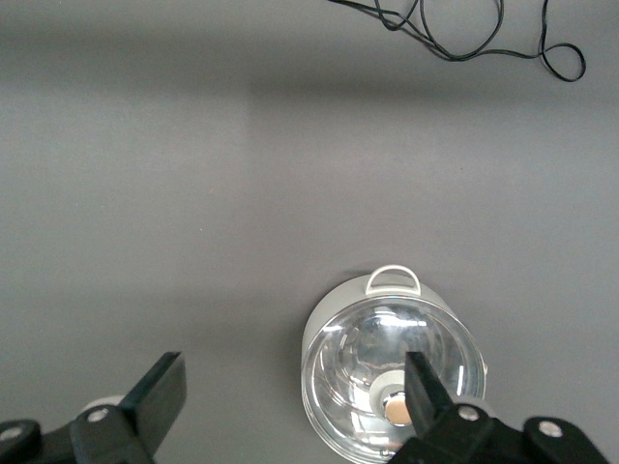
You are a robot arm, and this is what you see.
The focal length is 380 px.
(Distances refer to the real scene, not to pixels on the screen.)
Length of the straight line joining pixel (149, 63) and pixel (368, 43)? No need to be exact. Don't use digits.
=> three hundred thirty-nine millimetres
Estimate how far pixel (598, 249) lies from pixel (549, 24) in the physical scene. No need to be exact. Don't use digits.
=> three hundred fifty-seven millimetres
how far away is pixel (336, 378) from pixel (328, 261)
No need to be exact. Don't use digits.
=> one hundred eighty-two millimetres
